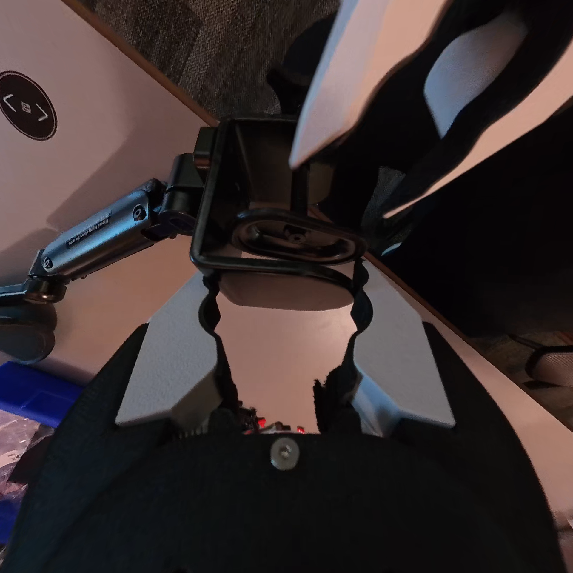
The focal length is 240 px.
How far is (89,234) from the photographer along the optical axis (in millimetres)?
157

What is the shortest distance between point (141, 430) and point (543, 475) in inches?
22.41

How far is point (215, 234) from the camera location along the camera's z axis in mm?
105

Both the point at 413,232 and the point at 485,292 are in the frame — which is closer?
the point at 485,292

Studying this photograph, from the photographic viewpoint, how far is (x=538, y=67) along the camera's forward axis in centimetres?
7.7

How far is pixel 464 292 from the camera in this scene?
337 millimetres

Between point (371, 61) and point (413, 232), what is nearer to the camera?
point (371, 61)

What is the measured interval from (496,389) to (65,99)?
1.468ft

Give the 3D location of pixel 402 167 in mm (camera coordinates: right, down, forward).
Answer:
(165, -169, 342)

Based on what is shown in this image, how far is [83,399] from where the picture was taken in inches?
2.48

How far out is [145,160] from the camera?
164 millimetres

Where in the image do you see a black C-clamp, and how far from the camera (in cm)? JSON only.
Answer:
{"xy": [272, 186], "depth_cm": 14.5}

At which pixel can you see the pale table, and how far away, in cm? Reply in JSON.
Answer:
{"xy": [93, 139], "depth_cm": 15.9}

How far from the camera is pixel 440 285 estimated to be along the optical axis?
0.353 metres

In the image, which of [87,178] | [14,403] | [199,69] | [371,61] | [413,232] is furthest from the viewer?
[199,69]

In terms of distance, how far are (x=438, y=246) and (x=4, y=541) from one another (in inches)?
29.62

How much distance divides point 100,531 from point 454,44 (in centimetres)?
18.9

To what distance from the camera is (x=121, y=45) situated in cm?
13.7

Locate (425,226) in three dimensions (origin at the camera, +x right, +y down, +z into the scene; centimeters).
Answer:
(21.3, -9.2, 36.8)
